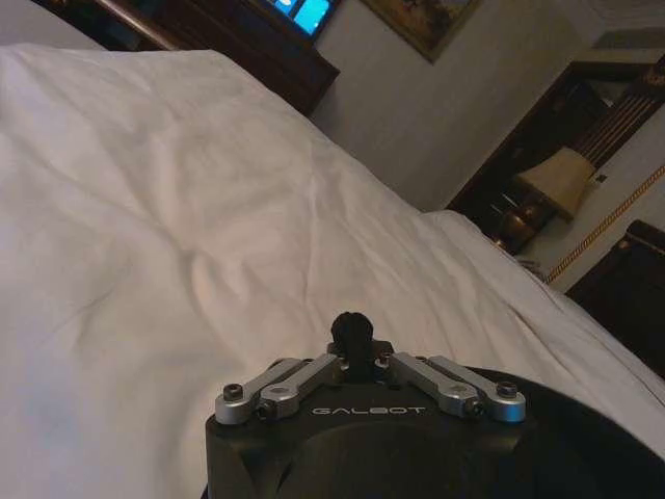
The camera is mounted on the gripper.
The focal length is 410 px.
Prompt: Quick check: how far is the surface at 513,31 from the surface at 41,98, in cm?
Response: Roughly 364 centimetres in a straight line.

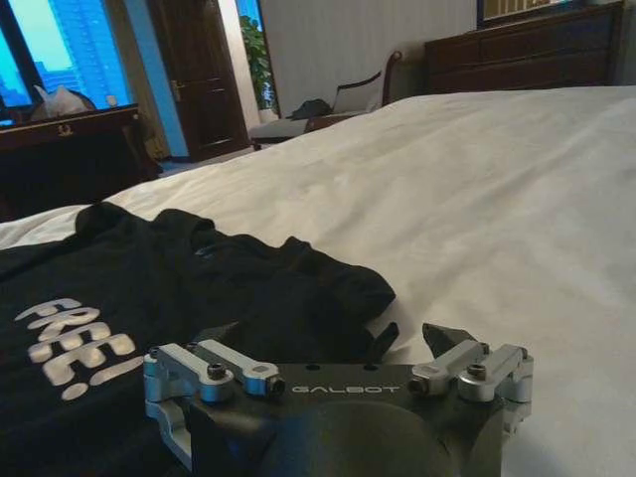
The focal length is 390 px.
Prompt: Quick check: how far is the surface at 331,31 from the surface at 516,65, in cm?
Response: Roughly 191 centimetres in a straight line.

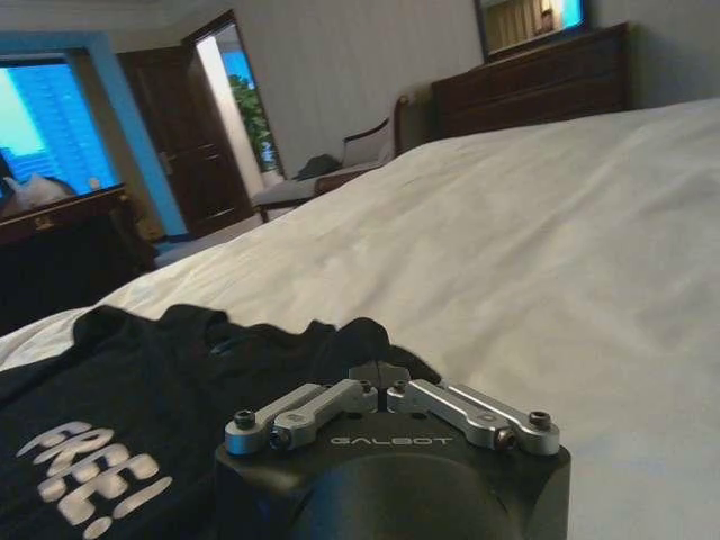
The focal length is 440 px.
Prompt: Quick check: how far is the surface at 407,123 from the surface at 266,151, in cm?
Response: Roughly 317 centimetres in a straight line.

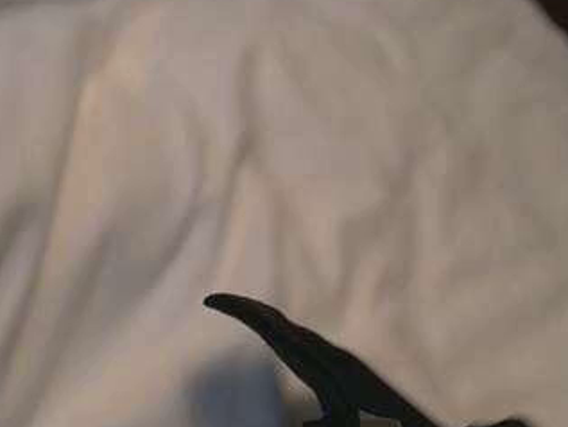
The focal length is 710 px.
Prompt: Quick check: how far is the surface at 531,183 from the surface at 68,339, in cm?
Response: Roughly 49 centimetres in a straight line.

